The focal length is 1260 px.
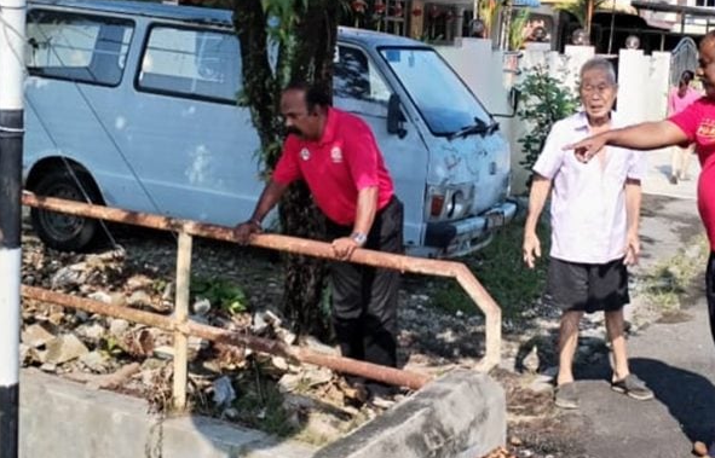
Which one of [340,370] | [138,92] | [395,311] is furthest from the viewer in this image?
[138,92]

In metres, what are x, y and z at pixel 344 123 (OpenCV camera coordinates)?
(-0.06, -0.49, 5.93)

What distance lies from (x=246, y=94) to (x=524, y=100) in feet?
28.3

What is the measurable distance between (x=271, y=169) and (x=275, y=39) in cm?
75

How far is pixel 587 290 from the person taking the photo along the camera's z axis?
6575 mm

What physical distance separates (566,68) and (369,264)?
13.3 meters

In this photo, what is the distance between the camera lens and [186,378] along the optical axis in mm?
5859

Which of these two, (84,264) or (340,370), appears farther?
(84,264)

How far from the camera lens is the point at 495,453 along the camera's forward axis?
530cm

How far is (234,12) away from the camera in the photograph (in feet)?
22.1

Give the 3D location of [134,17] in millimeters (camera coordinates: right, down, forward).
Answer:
(-1754, -1670, 9909)

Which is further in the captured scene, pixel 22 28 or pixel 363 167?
pixel 363 167

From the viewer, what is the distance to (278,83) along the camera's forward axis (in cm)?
657

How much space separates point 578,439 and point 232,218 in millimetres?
4219

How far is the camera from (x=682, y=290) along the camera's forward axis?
10159 millimetres

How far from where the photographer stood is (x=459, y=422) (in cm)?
500

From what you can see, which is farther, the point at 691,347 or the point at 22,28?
the point at 691,347

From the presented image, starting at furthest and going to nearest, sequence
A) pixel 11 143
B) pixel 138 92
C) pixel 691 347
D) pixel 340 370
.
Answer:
pixel 138 92 > pixel 691 347 > pixel 340 370 > pixel 11 143

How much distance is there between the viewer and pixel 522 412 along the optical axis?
6451 millimetres

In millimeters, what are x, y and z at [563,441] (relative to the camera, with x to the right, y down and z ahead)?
(952, 990, 5909)

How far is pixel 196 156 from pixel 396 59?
5.50 ft

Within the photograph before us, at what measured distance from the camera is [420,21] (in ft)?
97.8

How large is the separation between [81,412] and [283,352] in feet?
4.24
